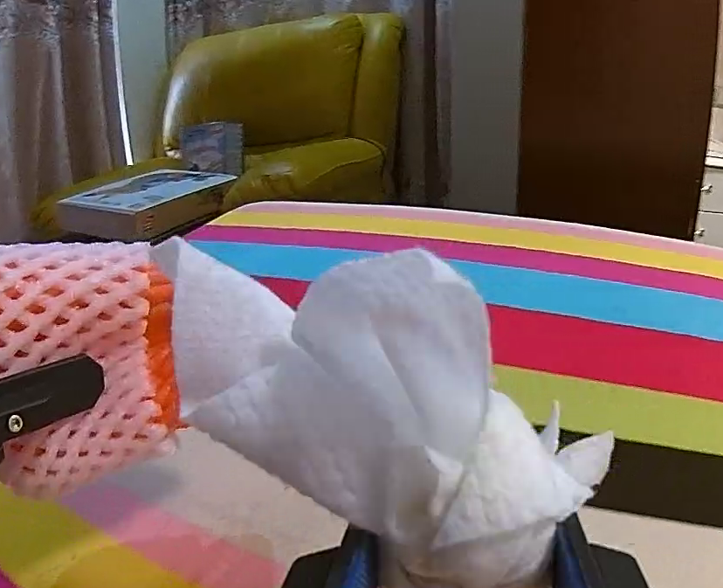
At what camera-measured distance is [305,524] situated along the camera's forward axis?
0.630 feet

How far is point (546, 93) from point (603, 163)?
126 mm

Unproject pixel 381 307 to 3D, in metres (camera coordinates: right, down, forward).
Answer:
(0.003, 0.002, 0.093)

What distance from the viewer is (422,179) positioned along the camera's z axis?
179.9 centimetres

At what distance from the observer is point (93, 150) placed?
1569 mm

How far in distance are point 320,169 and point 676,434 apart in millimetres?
1003

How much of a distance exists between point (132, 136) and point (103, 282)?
1.785 metres

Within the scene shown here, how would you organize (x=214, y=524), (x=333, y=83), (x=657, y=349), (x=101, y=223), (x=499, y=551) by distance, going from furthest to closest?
(x=333, y=83), (x=101, y=223), (x=657, y=349), (x=214, y=524), (x=499, y=551)

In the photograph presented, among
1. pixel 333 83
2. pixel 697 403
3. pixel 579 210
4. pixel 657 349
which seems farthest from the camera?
pixel 333 83

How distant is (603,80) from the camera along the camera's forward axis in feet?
2.065

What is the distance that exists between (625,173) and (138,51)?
1695 millimetres

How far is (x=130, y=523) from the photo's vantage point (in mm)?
201

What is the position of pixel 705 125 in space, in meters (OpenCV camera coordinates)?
(0.452, -0.253, 0.605)

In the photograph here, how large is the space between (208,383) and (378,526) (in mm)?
42

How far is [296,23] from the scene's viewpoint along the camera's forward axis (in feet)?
5.144

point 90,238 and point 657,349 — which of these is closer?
point 657,349

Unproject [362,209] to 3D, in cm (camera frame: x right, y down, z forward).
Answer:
(0.0, -8.6, 54.6)

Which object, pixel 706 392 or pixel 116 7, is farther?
pixel 116 7

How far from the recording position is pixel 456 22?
4.594 feet

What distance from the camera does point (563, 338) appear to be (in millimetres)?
286

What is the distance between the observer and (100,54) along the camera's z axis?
4.805ft

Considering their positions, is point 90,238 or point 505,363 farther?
point 90,238

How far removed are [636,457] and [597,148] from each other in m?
0.583
